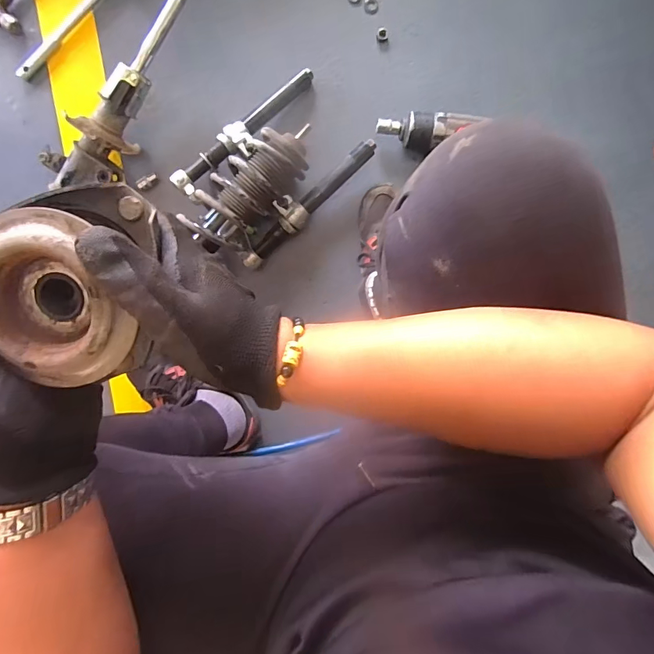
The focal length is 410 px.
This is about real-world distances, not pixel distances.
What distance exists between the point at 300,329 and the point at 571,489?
0.223 m

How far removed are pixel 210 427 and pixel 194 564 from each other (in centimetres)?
23.4

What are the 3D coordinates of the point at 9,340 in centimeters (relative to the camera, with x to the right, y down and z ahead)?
(-17.9, 0.7, 21.8)

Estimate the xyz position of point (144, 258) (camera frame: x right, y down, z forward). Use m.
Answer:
(-0.095, -0.036, 0.201)

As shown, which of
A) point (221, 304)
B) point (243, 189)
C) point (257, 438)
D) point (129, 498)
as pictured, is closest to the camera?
point (221, 304)

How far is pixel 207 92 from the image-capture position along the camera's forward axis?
2.281 ft

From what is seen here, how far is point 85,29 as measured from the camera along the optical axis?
670mm

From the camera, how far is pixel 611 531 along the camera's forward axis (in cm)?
29.2

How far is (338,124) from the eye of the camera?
0.716 meters

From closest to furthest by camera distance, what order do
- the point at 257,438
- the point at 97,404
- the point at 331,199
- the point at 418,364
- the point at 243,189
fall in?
the point at 418,364
the point at 97,404
the point at 243,189
the point at 331,199
the point at 257,438

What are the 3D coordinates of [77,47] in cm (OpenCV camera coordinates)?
(-47.0, -52.4, 67.7)

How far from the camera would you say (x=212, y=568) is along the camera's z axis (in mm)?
405

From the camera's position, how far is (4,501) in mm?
224

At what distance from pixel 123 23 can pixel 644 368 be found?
919 mm

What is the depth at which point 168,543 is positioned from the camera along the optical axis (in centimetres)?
39.1

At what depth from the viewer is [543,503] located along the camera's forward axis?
325 millimetres

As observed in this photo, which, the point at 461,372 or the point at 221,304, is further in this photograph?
the point at 461,372

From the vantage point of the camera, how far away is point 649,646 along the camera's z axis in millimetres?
189

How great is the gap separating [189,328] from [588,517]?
288mm

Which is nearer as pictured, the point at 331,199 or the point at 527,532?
the point at 527,532

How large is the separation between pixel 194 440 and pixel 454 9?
0.867 m

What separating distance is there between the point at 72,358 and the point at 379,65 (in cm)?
73.0

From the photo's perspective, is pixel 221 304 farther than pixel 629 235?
No
